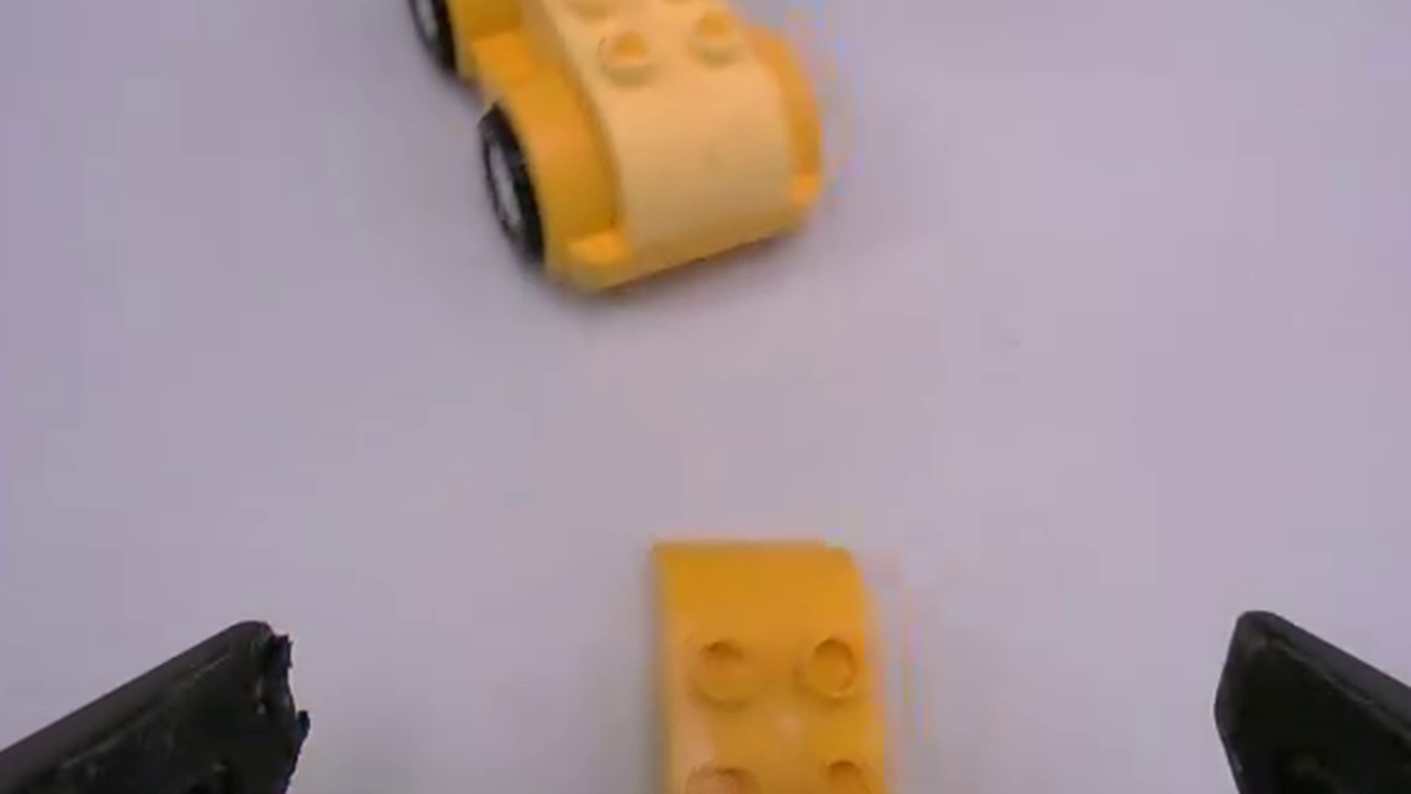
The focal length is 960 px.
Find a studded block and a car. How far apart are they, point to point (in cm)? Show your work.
Studded block: pixel (777, 726), depth ~ 13.2 cm
Car: pixel (613, 57), depth ~ 15.8 cm
Gap across the image ~ 10.3 cm
Depth gap = 15.8 - 13.2 = 2.6 cm
Distance = sqrt(gap across the image**2 + depth gap**2) = sqrt(10.3**2 + 2.6**2) = 10.6 cm
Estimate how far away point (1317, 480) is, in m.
0.196
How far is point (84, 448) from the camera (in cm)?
15.4
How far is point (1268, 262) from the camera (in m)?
0.222
